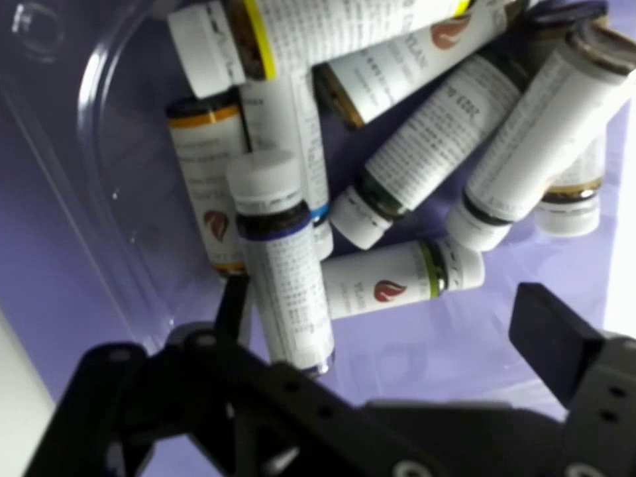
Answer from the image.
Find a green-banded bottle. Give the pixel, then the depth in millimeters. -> column 390, row 282, 184 millimetres
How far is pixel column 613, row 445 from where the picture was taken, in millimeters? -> 79 millimetres.
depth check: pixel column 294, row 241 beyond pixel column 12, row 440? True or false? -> False.
